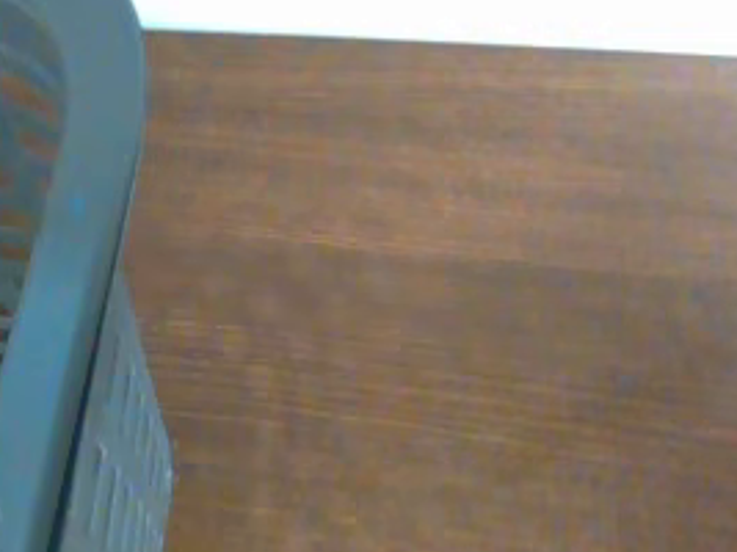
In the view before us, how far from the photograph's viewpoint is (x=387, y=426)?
0.46 m

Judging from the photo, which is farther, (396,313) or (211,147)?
(211,147)

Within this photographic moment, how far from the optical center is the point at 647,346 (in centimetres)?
47.6

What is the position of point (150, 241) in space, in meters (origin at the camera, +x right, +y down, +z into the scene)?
(-0.127, -0.020, 0.512)

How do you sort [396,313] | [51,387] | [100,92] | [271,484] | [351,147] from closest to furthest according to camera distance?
[51,387] → [100,92] → [271,484] → [396,313] → [351,147]

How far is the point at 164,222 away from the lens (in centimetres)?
51.9

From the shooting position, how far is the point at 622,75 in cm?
56.0

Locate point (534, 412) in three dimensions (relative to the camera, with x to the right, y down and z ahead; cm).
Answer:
(8.2, 7.0, 46.0)

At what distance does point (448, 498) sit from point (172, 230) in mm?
218

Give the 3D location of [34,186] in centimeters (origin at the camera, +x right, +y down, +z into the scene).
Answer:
(-12.3, -3.3, 32.3)

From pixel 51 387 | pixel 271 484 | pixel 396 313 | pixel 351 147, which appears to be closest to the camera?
pixel 51 387

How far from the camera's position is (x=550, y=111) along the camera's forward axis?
21.62 inches

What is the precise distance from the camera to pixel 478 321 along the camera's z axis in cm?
48.5

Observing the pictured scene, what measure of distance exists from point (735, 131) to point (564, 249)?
4.97 inches

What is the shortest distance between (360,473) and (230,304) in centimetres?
11.9

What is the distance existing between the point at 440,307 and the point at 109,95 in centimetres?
29.8

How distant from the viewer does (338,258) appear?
1.657 feet

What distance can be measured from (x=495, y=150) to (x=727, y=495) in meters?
0.23

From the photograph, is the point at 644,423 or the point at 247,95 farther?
the point at 247,95

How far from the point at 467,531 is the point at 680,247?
0.642 ft

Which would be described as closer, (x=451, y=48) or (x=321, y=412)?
(x=321, y=412)

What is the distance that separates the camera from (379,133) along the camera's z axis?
0.55m

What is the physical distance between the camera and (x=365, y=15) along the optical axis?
0.57 m
